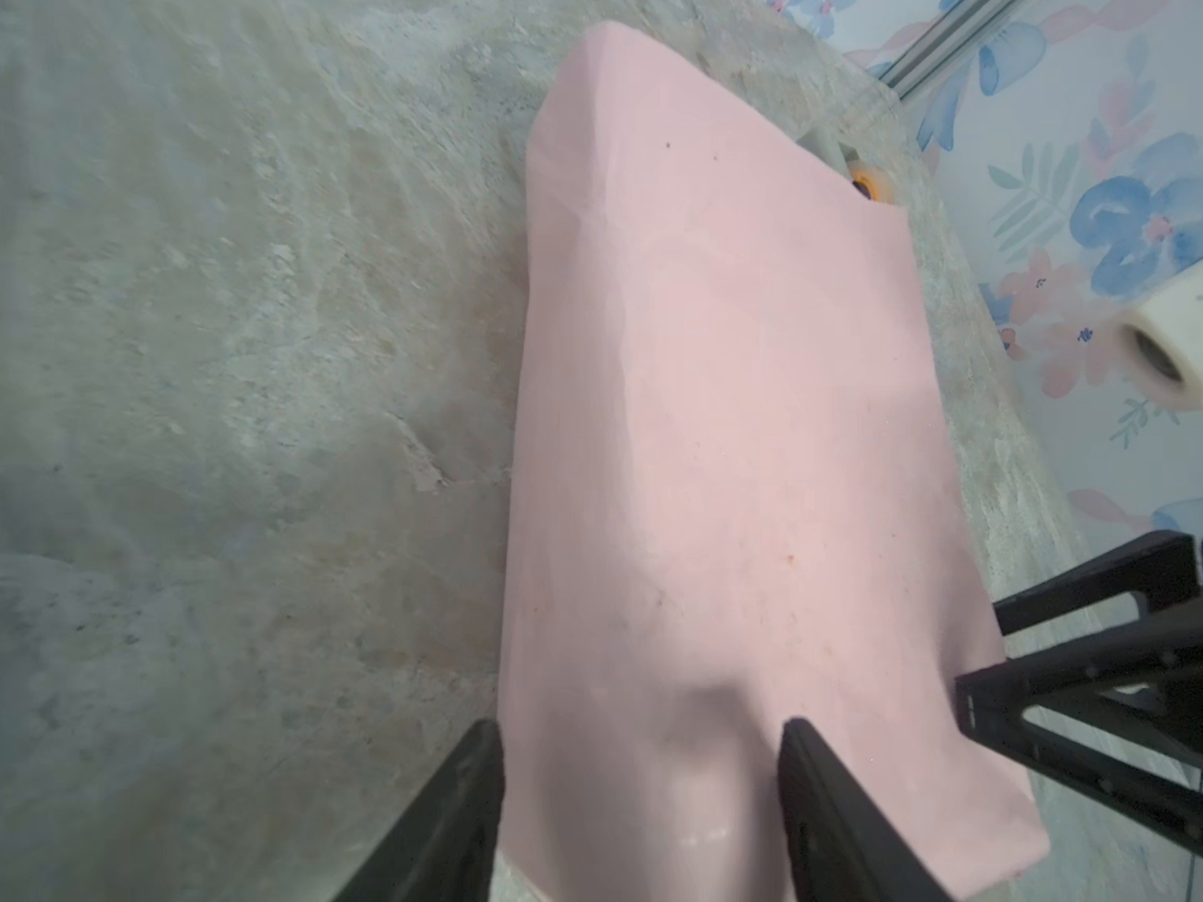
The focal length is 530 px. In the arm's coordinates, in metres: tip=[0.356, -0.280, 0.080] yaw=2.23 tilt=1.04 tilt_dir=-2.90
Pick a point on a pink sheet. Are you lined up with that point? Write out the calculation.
Pink sheet: at (745, 575)
Spot straight below the gripper: (643, 747)
Offset right in the picture ≈ 0.021 m
Offset up in the picture ≈ 0.028 m
Picture right, in the arm's axes = (cos(yaw), sin(yaw)) = (cos(2.23), sin(2.23)) = (-0.612, 0.790)
Picture up, in the arm's axes = (-sin(yaw), cos(yaw)) = (-0.790, -0.612)
Move = offset right × picture right + offset up × picture up = 0.021 × (-0.612, 0.790) + 0.028 × (-0.790, -0.612) = (-0.035, -0.001) m
Target = tip + move = (0.356, -0.280) + (-0.035, -0.001) = (0.321, -0.281) m
Length of the move = √((-0.035)² + (-0.001)²) = 0.035 m
Lined up (within 0.02 m)? 0.035 ≥ 0.02, so no
